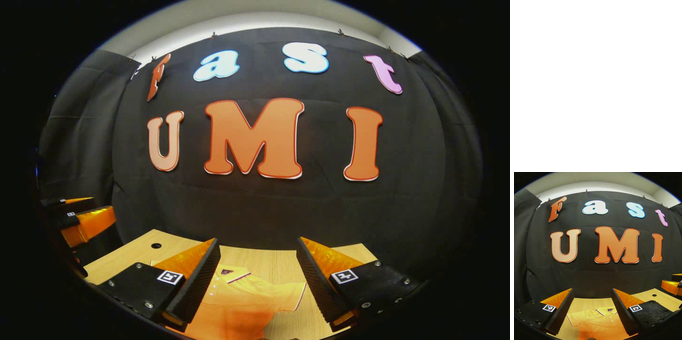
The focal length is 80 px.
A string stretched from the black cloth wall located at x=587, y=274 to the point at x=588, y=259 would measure 0.149 m.
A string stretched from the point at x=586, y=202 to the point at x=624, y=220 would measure 0.456 m.
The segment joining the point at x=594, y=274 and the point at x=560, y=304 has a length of 0.525 m.
